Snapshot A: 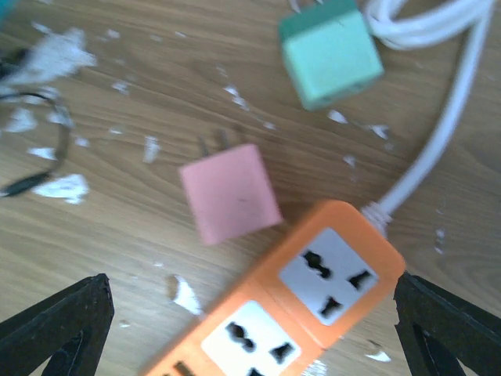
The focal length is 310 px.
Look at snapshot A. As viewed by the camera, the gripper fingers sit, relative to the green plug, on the left.
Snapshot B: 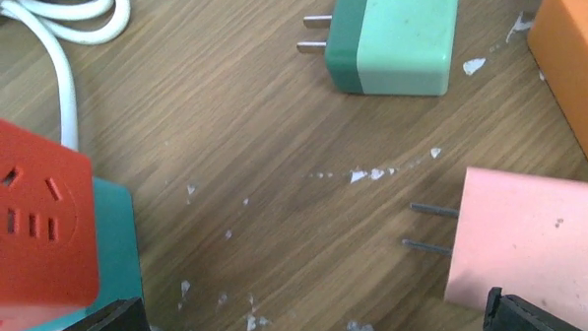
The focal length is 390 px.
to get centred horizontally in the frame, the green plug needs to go left.
